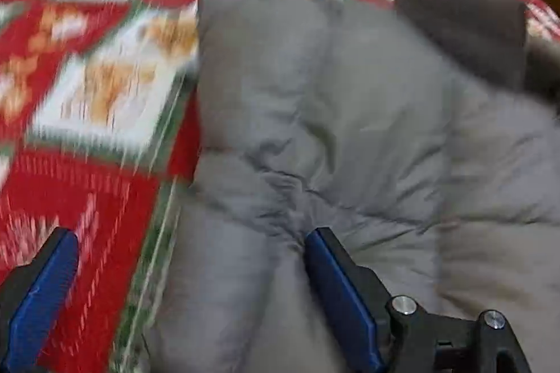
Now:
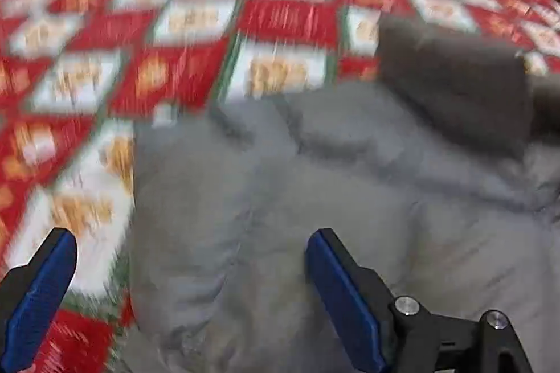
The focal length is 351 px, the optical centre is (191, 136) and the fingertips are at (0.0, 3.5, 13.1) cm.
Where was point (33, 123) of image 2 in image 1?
[63, 8]
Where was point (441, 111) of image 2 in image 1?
[453, 41]
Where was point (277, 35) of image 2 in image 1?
out of view
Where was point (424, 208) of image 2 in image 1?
[454, 80]
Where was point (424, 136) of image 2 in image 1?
[441, 53]
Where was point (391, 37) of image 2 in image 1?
out of view
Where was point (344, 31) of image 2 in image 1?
out of view
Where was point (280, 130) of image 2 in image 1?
[325, 16]
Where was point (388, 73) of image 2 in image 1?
[407, 3]
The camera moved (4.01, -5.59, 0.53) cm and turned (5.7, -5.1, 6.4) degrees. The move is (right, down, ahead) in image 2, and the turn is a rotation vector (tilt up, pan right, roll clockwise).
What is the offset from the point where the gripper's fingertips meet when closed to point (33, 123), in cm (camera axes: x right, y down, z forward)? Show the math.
Same point in image 1: (63, 8)
Lens distortion: too large to triangulate
Depth by eye ≈ 27.2 cm
Right of the camera ≈ -13.1 cm
Down from the camera ≈ -1.0 cm
From the fingertips = (right, down, depth) - fingertips = (-13.1, -1.0, 27.2) - (0.0, 3.5, 13.1) = (-13.1, -4.5, 14.1) cm
Between the fingers? no
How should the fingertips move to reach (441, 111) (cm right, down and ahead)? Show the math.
Same point in image 1: (453, 41)
Lens distortion: too large to triangulate
Depth by eye ≈ 17.1 cm
Right of the camera ≈ 14.9 cm
Down from the camera ≈ -1.5 cm
From the fingertips = (right, down, depth) - fingertips = (14.9, -1.5, 17.1) - (0.0, 3.5, 13.1) = (14.9, -5.0, 4.0) cm
Between the fingers? no
